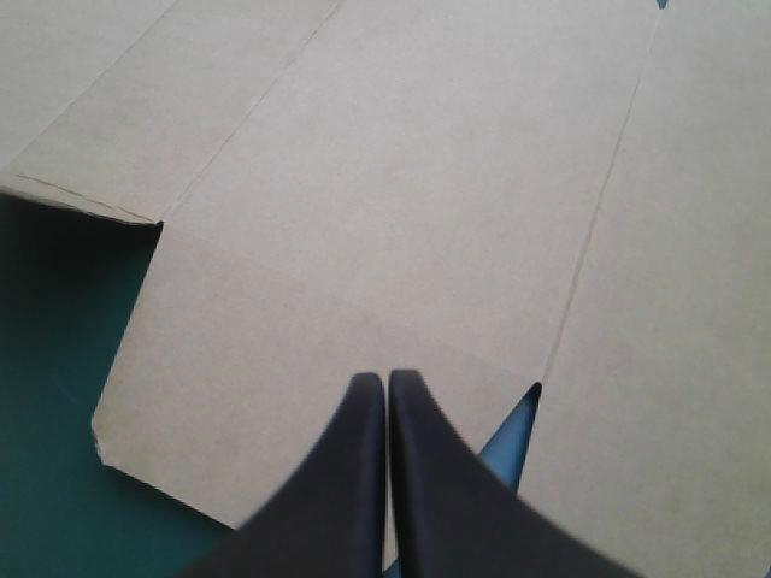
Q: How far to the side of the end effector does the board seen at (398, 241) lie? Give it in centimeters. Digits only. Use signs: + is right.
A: 0.7
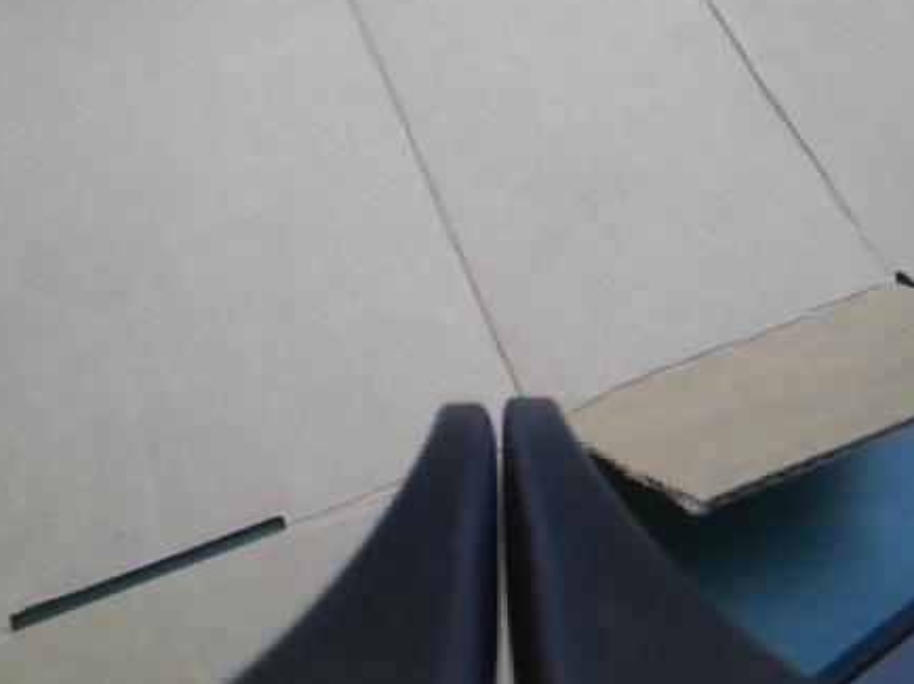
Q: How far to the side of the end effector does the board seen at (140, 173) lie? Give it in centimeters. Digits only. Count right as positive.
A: -9.5
